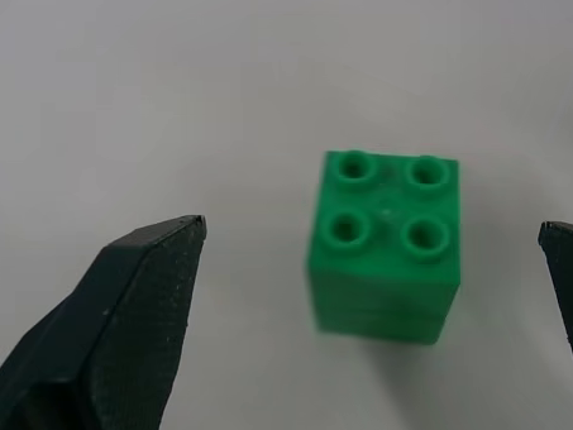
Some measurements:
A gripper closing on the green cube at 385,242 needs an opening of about 3.1 cm.
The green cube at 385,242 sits 10.3 cm from the camera.
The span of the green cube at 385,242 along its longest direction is 4.4 cm.
